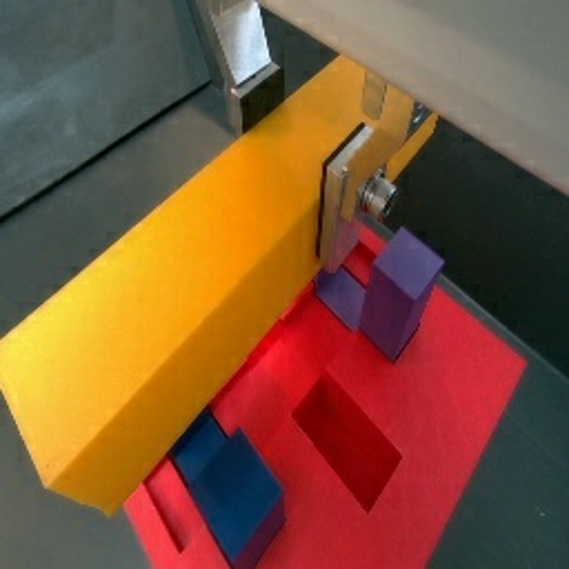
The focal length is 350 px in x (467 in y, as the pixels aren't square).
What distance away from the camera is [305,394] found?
0.237 m

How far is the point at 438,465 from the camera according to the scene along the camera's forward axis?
202 millimetres

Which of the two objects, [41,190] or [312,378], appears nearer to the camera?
[312,378]

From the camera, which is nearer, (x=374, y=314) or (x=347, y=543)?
(x=347, y=543)

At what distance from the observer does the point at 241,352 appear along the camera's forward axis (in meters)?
0.120

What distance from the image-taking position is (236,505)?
0.484 feet

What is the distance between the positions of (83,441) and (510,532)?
0.897 feet

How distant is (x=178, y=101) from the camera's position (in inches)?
18.74

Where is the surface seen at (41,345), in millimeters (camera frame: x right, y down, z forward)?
(-63, 12, 92)

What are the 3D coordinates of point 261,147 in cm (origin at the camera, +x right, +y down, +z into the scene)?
(-0.6, -3.8, 12.9)

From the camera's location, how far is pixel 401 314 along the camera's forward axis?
0.204m

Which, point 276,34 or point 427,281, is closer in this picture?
point 427,281

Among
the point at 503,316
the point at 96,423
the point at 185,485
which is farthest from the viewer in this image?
the point at 503,316

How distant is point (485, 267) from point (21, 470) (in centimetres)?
39.4

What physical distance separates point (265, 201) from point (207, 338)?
1.57 inches

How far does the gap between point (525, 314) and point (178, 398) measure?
30.0 centimetres

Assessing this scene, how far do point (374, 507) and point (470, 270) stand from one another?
19.5cm

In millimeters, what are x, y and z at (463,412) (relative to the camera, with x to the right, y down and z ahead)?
(116, 60, 216)

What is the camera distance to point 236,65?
12.5cm

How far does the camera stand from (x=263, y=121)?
13.6cm

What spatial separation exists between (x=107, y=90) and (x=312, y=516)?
432 millimetres

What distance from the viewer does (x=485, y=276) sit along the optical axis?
30.1 centimetres

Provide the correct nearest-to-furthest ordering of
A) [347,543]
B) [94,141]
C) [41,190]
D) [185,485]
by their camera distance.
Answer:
[347,543]
[185,485]
[41,190]
[94,141]
